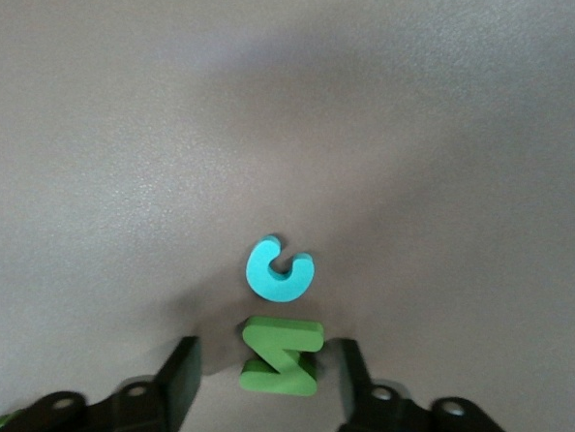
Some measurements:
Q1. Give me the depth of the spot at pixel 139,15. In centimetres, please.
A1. 13.3

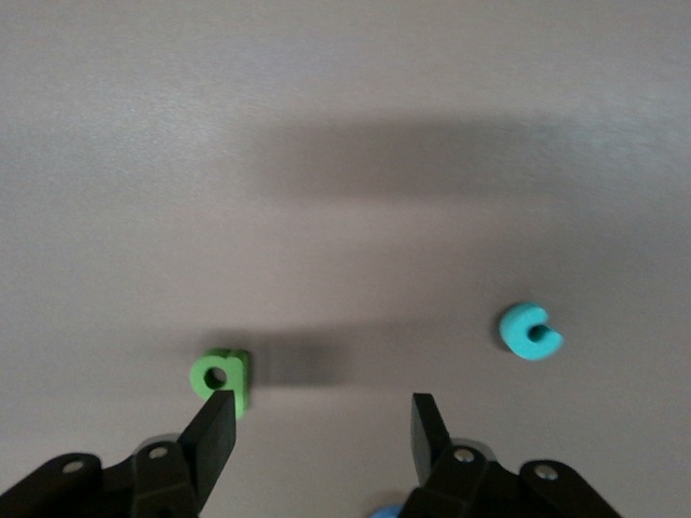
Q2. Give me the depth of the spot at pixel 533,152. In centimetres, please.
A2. 17.8

